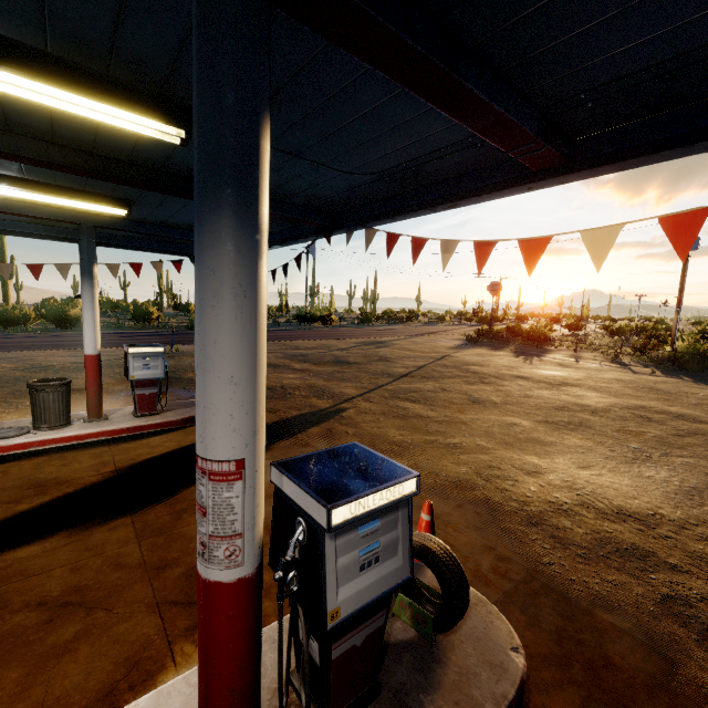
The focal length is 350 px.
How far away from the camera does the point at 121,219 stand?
7109 mm

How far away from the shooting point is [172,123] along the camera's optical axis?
9.73ft

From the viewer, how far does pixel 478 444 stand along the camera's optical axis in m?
7.52

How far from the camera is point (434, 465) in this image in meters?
6.41

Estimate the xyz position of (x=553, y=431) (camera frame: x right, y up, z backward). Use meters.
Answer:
(4.76, -1.86, -8.45)

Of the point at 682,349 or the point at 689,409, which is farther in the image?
the point at 682,349

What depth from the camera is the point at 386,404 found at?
33.2 feet

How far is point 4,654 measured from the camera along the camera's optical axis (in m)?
2.70

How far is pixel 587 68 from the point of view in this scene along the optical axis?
226 cm

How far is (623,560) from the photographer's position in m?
4.07

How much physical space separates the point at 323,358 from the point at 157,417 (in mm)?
9392

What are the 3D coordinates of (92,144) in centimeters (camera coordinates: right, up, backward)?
(-275, 220, -372)

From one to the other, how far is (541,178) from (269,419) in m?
7.19

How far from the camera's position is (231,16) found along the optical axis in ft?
3.93

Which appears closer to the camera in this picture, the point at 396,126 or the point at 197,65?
the point at 197,65

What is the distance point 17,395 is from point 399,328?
33284 millimetres

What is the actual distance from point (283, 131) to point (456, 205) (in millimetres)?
2129

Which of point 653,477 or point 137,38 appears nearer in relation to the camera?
point 137,38

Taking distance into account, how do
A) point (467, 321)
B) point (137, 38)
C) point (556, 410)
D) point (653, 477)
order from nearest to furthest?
point (137, 38) → point (653, 477) → point (556, 410) → point (467, 321)

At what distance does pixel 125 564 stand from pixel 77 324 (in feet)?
89.7

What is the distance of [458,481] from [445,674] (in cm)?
352

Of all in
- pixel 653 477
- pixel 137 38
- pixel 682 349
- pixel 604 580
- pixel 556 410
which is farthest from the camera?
pixel 682 349

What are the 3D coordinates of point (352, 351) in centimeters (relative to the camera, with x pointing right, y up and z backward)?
(-9, 15, -1914)
